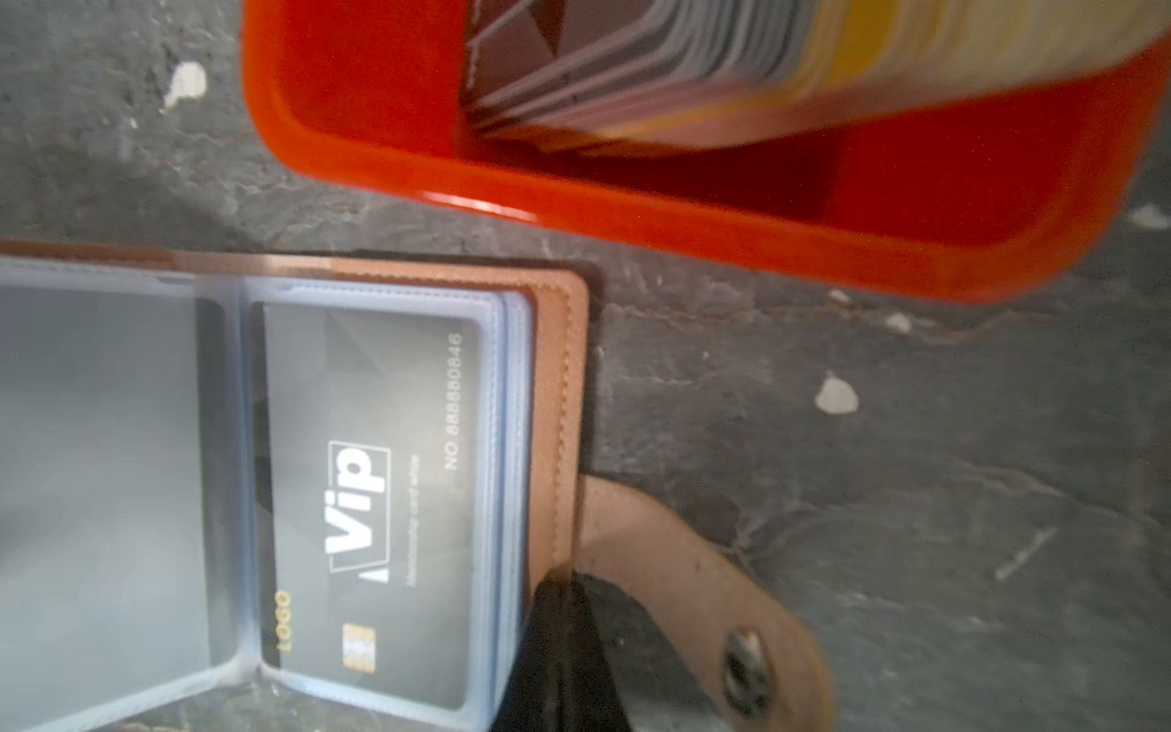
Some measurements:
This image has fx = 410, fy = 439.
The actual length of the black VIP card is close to 86 millimetres.
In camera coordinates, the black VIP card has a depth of 88 millimetres.
